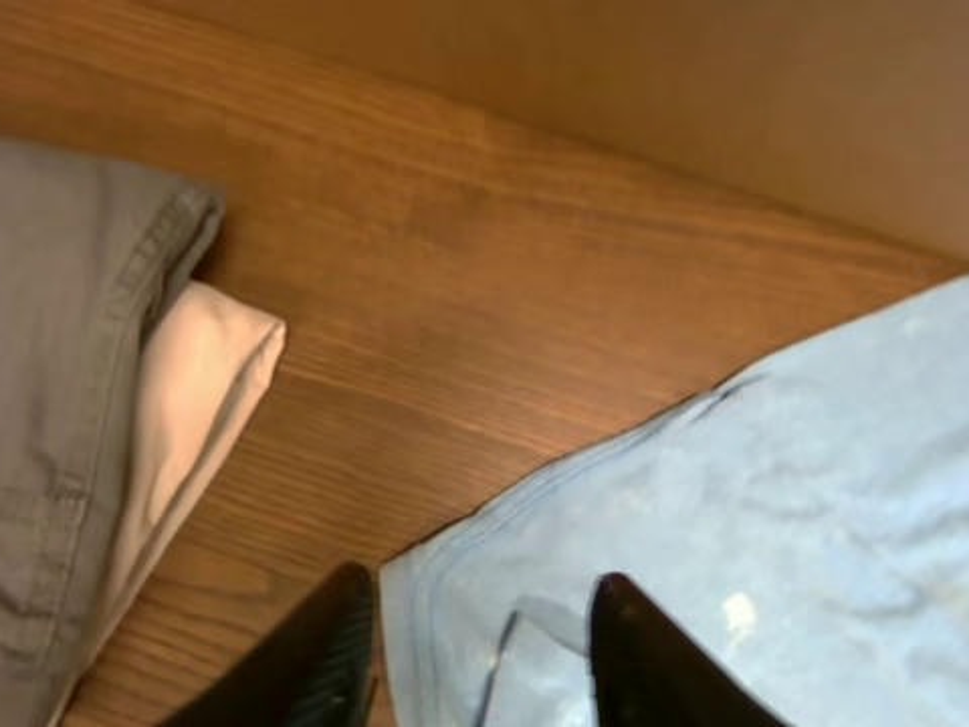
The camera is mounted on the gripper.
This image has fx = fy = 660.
How far does the hand need to go straight ahead to be even with the fabric near 863,513? In m, please. -> around 0.176 m
Is the fabric near 863,513 found on the right side of the jaws from the camera's view? Write 1 for yes and 0 for no. -> 1
